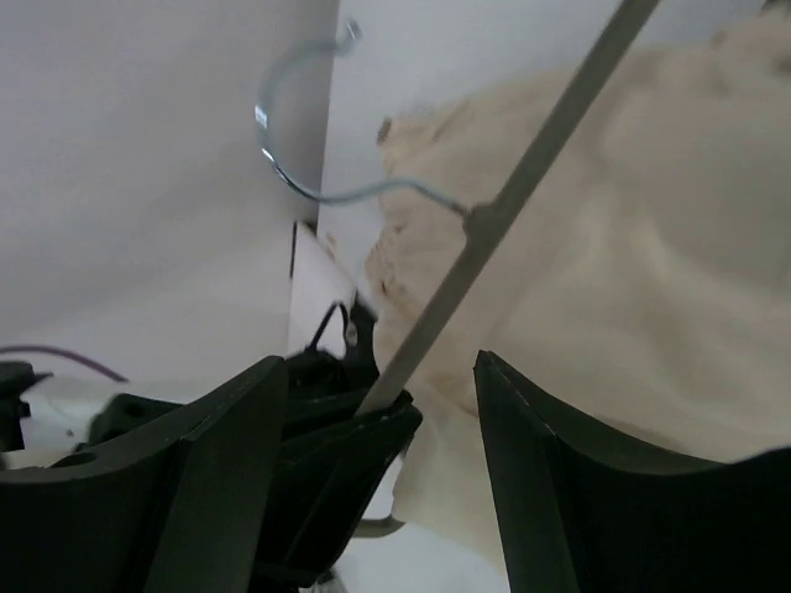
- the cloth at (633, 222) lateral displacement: Right 12.1 cm
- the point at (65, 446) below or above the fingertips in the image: Below
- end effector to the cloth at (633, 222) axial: 10.0 cm
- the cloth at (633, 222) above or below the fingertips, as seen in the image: Above
